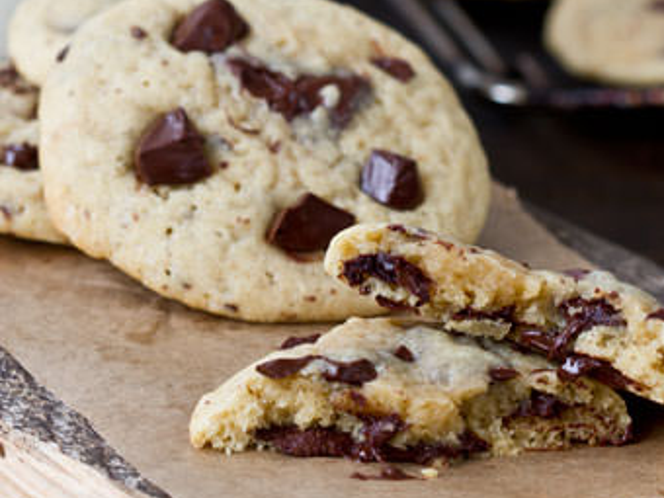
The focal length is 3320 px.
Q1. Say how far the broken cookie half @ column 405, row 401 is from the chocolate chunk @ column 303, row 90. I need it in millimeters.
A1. They're about 86mm apart.

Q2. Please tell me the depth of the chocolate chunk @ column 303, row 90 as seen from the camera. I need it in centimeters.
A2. About 59.7cm from the camera.

